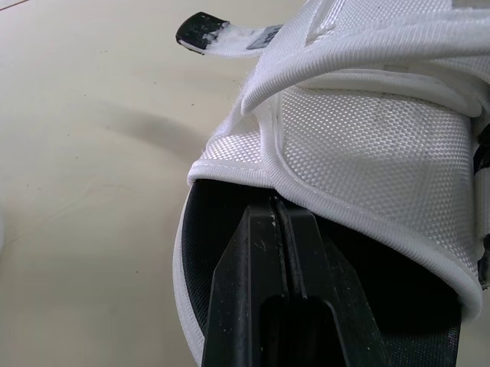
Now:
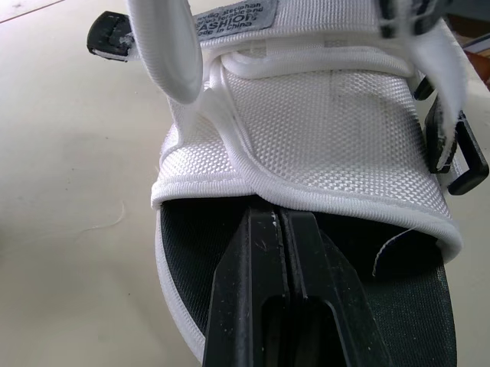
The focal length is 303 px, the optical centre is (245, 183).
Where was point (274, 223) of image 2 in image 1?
on the gripper
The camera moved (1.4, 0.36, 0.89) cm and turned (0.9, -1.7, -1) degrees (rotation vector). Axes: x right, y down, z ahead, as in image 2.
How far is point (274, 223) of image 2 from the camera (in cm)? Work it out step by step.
In image 1: it moves with the camera, so can't triangulate
Depth ≈ 7.6 cm
